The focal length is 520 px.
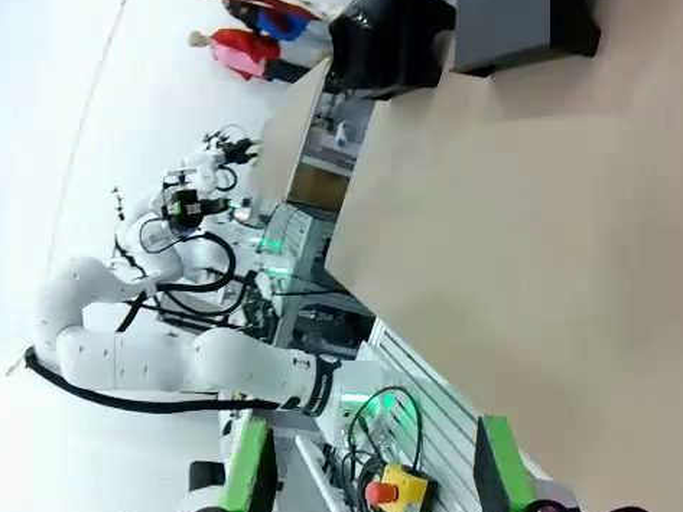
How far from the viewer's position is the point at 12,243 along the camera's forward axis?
13.838ft

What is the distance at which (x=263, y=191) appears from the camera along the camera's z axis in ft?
8.104

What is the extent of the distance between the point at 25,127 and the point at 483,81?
189.84 inches

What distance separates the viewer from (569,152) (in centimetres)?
49.3

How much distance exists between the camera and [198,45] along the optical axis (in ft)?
15.427

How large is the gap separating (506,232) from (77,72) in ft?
16.308

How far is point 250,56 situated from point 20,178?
243.9cm

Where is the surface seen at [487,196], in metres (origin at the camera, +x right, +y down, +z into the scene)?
(0.177, -0.074, 0.619)

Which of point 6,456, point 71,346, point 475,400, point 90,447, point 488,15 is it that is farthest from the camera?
point 90,447

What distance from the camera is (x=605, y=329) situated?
0.388 metres

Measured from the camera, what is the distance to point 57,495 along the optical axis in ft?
9.524

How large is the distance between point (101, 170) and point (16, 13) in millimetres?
1950

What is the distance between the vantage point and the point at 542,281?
0.483m

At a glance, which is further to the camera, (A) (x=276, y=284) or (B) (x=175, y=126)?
(B) (x=175, y=126)

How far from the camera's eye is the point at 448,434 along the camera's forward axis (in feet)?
2.579

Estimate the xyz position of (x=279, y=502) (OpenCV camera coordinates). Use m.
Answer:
(-0.165, 0.635, 1.243)

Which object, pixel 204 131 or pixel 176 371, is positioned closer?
pixel 176 371

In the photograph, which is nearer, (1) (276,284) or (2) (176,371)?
(2) (176,371)

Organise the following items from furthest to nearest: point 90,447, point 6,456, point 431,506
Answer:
point 90,447 → point 6,456 → point 431,506

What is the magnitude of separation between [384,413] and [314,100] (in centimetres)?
131.5

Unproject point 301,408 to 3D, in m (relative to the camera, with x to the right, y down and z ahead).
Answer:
(-0.080, 0.297, 0.989)

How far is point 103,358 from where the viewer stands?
0.855 meters

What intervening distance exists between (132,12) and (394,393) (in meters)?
4.906
